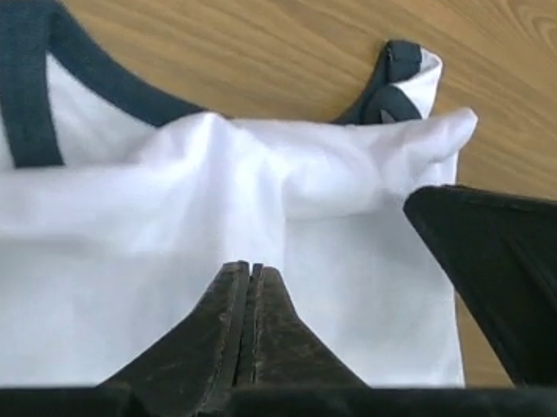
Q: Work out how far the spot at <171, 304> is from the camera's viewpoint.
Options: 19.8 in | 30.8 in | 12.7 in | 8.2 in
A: 8.2 in
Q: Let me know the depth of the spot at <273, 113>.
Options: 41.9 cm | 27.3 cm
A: 27.3 cm
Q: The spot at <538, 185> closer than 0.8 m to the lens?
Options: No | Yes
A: Yes
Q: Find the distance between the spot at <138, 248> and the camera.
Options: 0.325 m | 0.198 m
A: 0.198 m
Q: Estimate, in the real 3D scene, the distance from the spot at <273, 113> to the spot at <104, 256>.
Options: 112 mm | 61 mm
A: 112 mm
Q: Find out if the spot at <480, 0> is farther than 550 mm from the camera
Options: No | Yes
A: No
